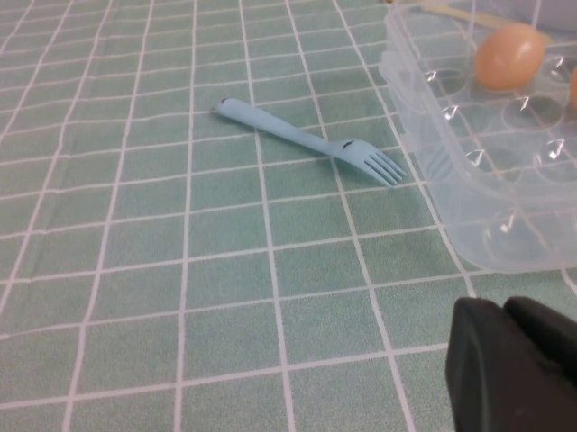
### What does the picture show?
A light blue fork lies on a green cloth with a white grid pattern, next to a clear plastic container holding an orange-brown egg-shaped object, with a dark gripper at the lower right.

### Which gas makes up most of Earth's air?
Nitrogen

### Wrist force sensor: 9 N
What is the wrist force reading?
The wrist force sensor reads 9 N.

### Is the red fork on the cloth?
The fork on the cloth is light blue, not red.

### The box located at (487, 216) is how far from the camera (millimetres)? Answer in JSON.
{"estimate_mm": 249}

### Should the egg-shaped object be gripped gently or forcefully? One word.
Gently

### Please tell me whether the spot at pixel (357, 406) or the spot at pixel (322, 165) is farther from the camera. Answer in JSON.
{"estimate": "spot at pixel (322, 165)"}

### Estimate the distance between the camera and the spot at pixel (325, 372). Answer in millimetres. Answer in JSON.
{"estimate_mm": 240}

